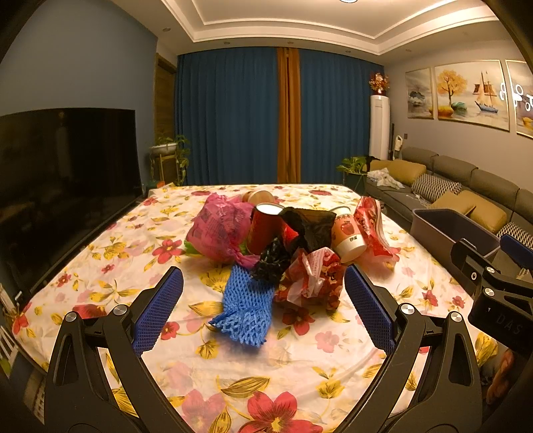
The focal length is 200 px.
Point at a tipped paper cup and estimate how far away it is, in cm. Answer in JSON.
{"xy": [348, 236], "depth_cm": 30.2}
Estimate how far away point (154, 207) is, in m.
0.592
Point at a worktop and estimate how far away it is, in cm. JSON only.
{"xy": [100, 266], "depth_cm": 28.8}
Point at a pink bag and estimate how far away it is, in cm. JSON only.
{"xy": [218, 229], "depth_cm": 28.8}
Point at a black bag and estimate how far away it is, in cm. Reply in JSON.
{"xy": [308, 226], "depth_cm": 25.0}
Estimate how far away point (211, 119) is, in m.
2.872
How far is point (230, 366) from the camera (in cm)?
16.0
